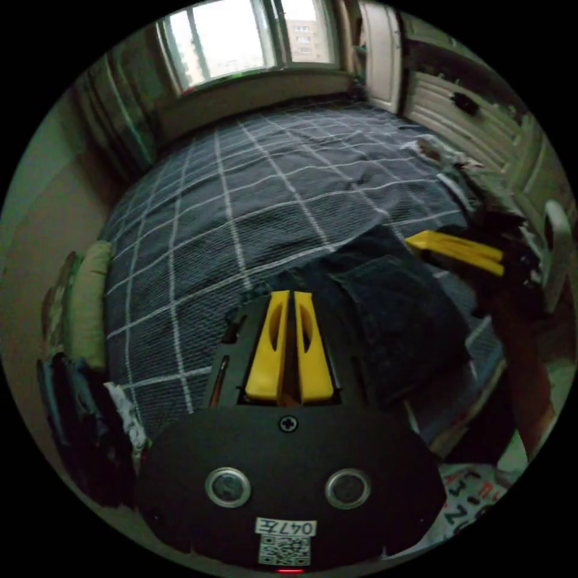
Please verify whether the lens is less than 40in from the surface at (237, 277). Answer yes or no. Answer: Yes.
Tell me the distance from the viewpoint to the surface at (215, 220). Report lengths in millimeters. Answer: About 550mm from the camera.
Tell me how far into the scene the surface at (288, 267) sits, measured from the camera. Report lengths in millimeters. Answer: About 452mm.
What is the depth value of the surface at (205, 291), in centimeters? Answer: Roughly 44.5cm from the viewpoint.
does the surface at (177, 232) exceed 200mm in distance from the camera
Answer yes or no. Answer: Yes.
